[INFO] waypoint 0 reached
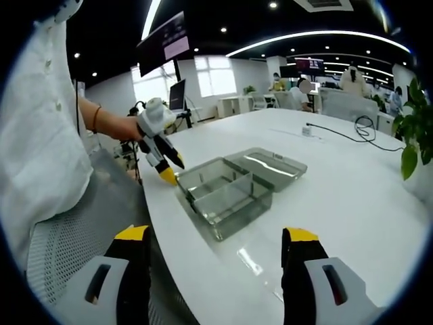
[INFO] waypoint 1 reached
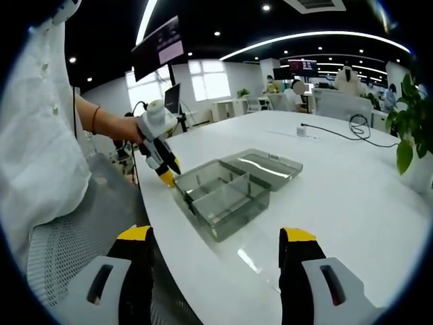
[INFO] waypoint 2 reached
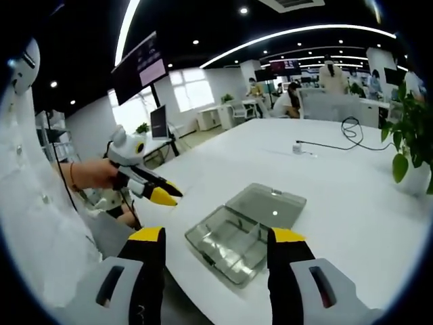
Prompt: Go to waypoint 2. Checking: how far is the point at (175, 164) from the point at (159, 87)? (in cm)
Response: 489

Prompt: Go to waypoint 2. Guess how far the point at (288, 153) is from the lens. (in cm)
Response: 54

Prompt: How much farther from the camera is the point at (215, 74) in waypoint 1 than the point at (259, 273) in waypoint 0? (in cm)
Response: 480

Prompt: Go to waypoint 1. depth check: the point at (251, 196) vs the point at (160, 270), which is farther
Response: point at (251, 196)

